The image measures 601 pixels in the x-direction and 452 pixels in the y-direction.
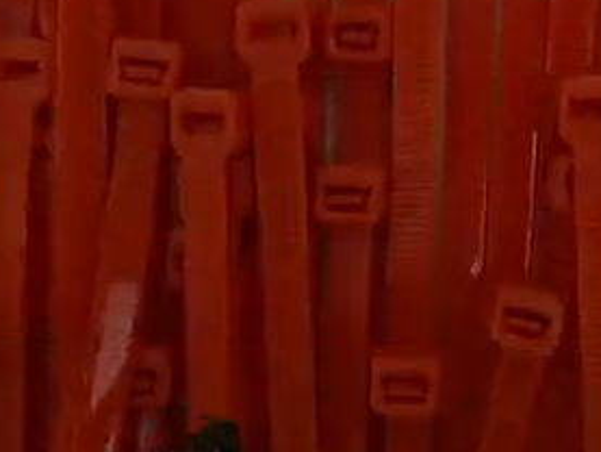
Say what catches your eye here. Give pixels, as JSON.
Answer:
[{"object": "ties", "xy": [417, 55]}]

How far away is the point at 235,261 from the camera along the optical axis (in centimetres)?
11.1

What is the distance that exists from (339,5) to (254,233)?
0.031 m

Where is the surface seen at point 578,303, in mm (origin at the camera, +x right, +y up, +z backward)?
(35, -10, -104)

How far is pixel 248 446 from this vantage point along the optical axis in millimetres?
113

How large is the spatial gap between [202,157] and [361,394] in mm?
36

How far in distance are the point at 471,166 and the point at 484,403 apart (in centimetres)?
3.0

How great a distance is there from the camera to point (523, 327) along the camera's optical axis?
105 millimetres

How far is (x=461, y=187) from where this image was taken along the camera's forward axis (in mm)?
107

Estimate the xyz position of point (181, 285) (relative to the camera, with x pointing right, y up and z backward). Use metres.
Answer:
(-0.015, -0.007, -0.114)

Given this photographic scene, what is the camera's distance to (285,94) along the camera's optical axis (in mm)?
107

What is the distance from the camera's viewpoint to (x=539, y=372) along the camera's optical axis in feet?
0.346

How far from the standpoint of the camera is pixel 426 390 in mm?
108

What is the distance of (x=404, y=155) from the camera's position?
108mm

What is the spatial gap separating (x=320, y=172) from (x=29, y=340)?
0.042 m
